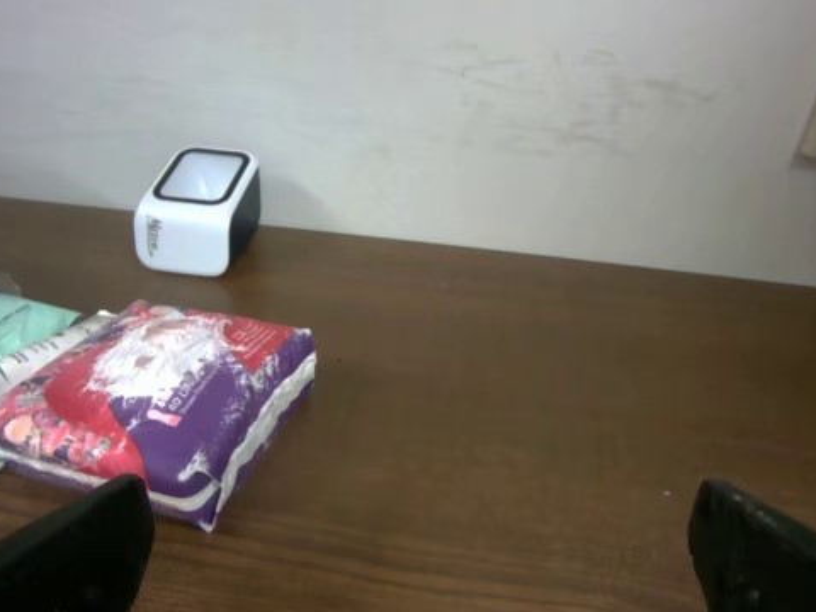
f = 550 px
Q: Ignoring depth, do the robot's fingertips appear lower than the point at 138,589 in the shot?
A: no
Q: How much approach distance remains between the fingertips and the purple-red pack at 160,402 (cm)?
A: 16 cm
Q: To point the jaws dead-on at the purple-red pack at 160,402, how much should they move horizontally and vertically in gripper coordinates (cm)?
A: 13 cm to the left; 9 cm down
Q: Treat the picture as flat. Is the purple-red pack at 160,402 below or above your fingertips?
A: above
